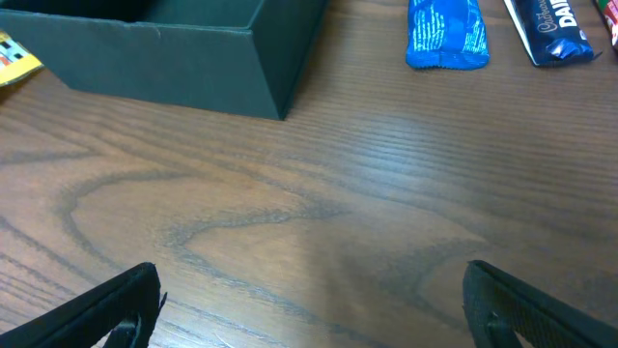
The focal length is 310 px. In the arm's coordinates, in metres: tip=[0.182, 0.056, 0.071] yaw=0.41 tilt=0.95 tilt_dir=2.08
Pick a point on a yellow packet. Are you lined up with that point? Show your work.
Yellow packet: pixel (20, 63)
Going straight down, the gripper lands at: (327, 315)
Offset right in the image ~ -0.286 m
Offset up in the image ~ 0.218 m
Image right, in the arm's axes = (cos(yaw), sin(yaw)) = (cos(0.41), sin(0.41)) = (0.917, 0.399)
Image up, in the arm's axes = (-sin(yaw), cos(yaw)) = (-0.399, 0.917)
Move = offset right * image right + offset up * image up = -0.286 * (0.917, 0.399) + 0.218 * (-0.399, 0.917) = (-0.349, 0.086) m
New position = tip + move = (0.182, 0.056) + (-0.349, 0.086) = (-0.167, 0.142) m
Length of the move = sqrt((-0.349)**2 + 0.086**2) = 0.359 m
Lined up (within 0.02 m)? 0.359 >= 0.02, so no
